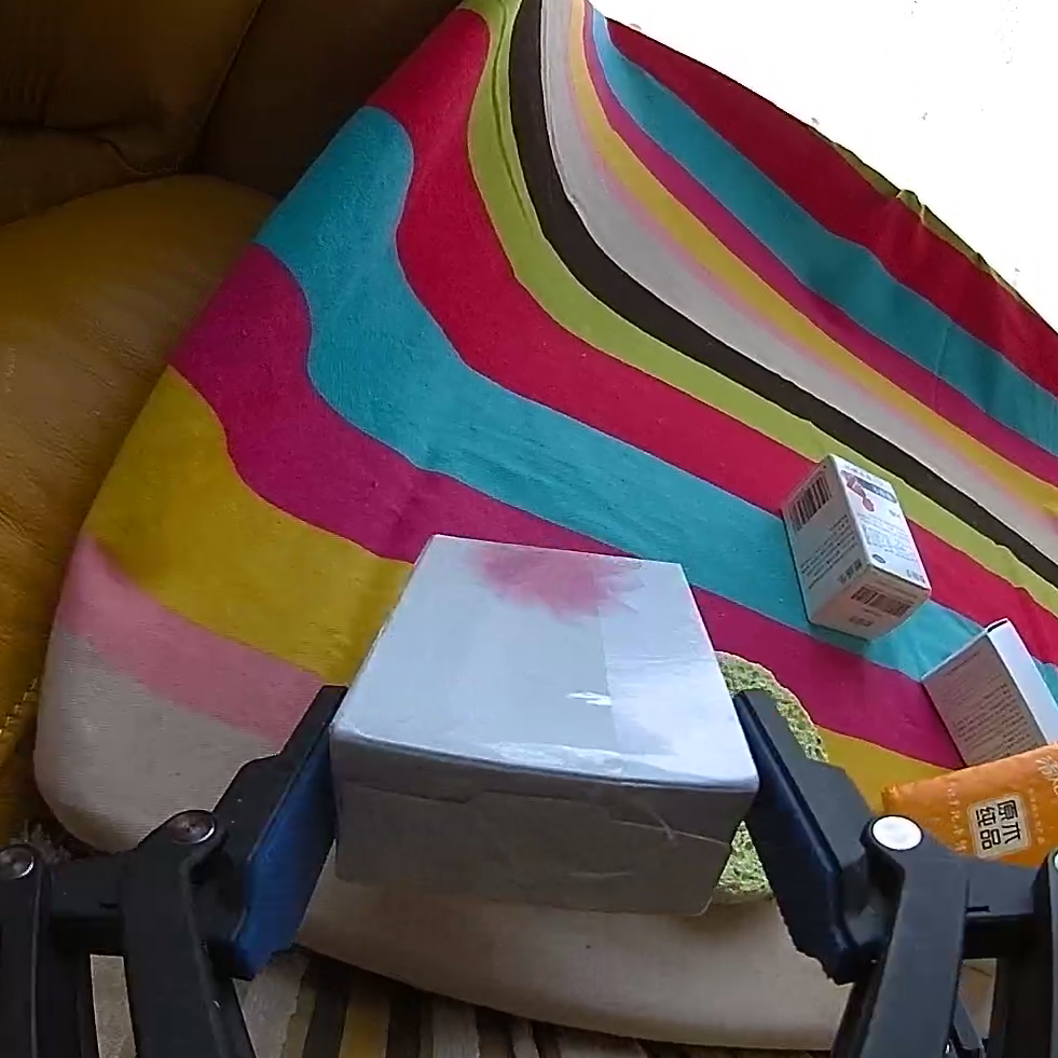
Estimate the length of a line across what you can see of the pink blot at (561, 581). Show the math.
Physical size: about 3.0 cm
Opposite edges: (479, 573), (631, 589)
Apparent size = sqrt((631 - 479)^2 + (589 - 573)^2) = 153 px
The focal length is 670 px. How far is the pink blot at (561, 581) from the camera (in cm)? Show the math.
Distance = focal length * physical size / apparent size = 670 * 3.0 / 153 = 13.1 cm
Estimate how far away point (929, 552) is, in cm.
33.8
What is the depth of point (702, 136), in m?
0.468
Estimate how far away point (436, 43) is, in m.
0.190
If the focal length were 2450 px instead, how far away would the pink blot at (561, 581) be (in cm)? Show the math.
Distance = focal length * physical size / apparent size = 2450 * 3.0 / 153 = 48.0 cm
